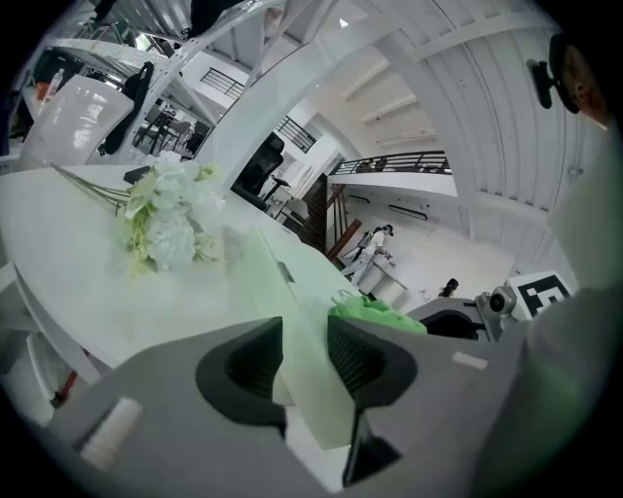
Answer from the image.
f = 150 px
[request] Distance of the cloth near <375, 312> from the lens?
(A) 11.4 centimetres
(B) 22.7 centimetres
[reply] (A) 11.4 centimetres
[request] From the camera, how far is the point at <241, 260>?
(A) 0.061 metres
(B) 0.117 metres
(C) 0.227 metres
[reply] (C) 0.227 metres
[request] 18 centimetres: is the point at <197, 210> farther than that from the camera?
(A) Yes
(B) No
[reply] (B) No
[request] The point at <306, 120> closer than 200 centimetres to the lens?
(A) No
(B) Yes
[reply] (A) No
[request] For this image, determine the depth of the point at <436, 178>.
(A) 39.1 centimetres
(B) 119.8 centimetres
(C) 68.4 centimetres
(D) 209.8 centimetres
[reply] (D) 209.8 centimetres
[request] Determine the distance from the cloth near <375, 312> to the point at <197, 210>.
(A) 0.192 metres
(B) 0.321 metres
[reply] (A) 0.192 metres
